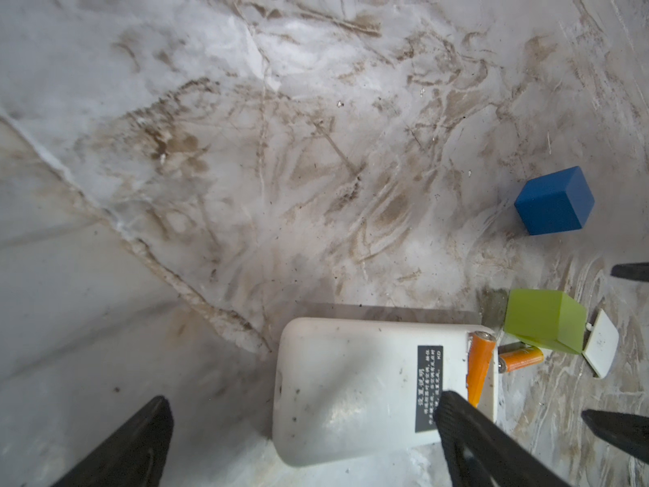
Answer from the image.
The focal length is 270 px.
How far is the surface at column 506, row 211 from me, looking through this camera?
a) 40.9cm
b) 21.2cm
b) 21.2cm
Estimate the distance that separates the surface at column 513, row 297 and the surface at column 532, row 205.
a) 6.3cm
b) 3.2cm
a) 6.3cm
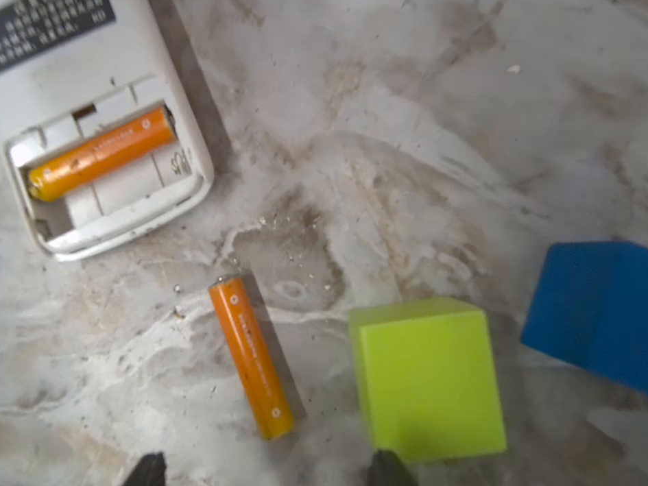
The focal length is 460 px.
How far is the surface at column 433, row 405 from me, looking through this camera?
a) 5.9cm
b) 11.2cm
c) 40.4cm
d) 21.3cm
b) 11.2cm
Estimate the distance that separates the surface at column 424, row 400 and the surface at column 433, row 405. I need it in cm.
0.2cm
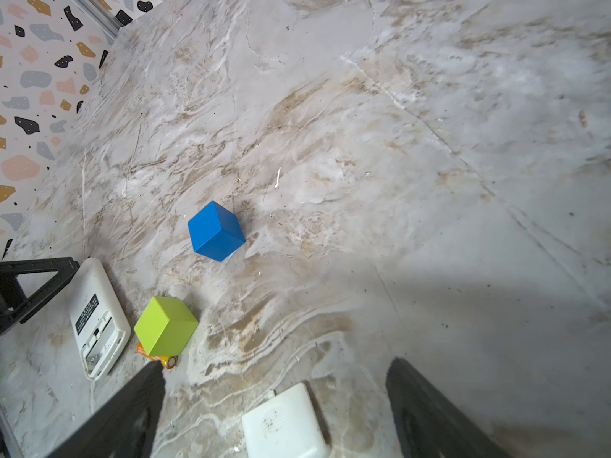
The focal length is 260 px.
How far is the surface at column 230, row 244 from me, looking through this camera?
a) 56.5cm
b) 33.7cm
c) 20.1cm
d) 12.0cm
c) 20.1cm
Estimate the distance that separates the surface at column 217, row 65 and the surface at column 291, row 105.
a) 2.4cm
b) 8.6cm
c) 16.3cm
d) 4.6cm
c) 16.3cm
